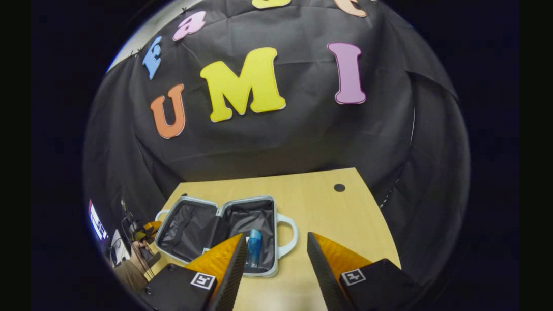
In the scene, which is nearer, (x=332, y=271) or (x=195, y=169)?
(x=332, y=271)

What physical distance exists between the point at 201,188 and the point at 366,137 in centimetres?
90.8

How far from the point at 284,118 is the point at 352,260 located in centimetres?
67.4

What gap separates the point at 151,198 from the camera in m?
0.88

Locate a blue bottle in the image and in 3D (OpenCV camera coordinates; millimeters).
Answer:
(254, 247), at (-67, 310, 428)

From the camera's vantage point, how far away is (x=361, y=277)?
5.7 cm

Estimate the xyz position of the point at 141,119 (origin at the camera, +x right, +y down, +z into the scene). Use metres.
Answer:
(-0.793, -0.288, 0.742)

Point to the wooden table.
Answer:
(326, 222)

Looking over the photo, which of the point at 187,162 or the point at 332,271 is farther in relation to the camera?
the point at 187,162

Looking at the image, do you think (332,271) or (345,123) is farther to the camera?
(345,123)

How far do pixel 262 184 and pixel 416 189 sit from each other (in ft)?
2.85

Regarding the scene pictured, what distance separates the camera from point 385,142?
2.361 ft

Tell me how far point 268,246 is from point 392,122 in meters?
0.81

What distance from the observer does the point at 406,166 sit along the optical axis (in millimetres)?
771

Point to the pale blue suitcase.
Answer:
[188, 200]

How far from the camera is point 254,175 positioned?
856 millimetres

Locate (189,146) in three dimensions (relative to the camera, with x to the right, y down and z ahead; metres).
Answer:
(-0.459, -0.069, 0.810)

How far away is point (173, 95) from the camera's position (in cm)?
68.2

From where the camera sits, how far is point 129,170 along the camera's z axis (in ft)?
2.51

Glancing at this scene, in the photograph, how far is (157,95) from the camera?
0.68 metres
